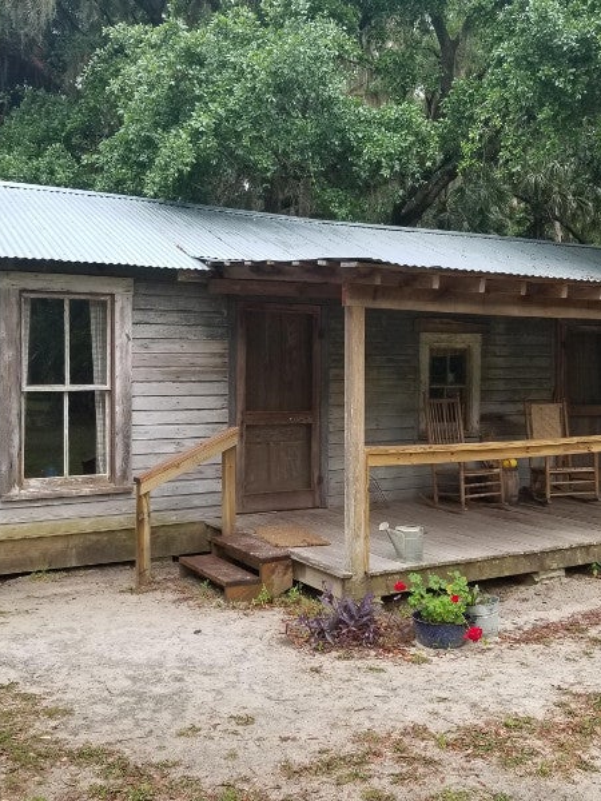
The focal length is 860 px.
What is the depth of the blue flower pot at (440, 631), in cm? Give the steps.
Opposite edges: (414, 629), (466, 637)
Actual size ≈ 33.0 cm
Size in the image = √((466 - 414)² + (637 - 629)²) = 53 px
Depth = focal length × actual size / size in the image = 860 × 33.0 / 53 = 535.5 cm
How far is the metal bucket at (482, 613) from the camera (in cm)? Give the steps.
Opposite edges: (485, 594), (485, 637)
Actual size ≈ 28.2 cm
Size in the image = 637 - 594 = 43 px
Depth = focal length × actual size / size in the image = 860 × 28.2 / 43 = 564.0 cm
